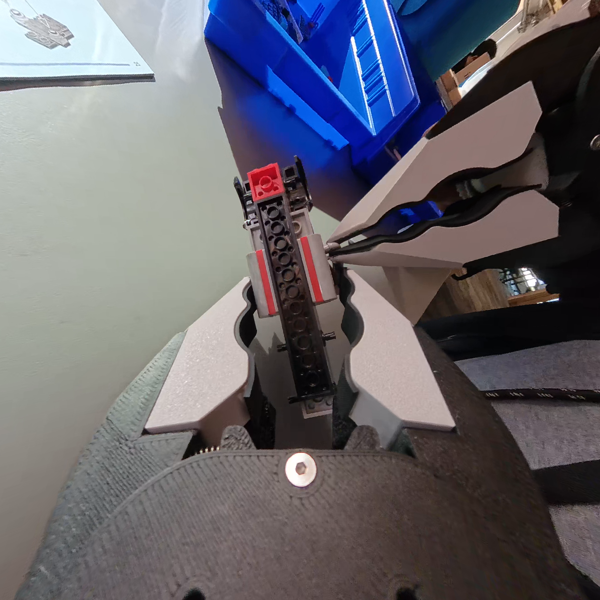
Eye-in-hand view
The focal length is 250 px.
What is the distance between the camera and the point at 503,367? Tell me briefly.
=> The camera is separated from the point at 503,367 by 0.207m.
Depth reading at the point at 437,197? Answer in a sentence.
=> The image puts the point at 437,197 at a depth of 0.169m.
Estimate depth: the point at 16,342. Answer in a sentence.
=> Relative to the camera, the point at 16,342 sits at a depth of 0.095m.
I'd like the distance from the camera to the point at 128,156. Tell me briefly.
=> From the lens, the point at 128,156 is about 0.144m away.
Which is further into the scene, the point at 47,33 or the point at 48,477? Answer in a sentence.
=> In this photo, of the point at 47,33 and the point at 48,477, the more distant one is the point at 47,33.
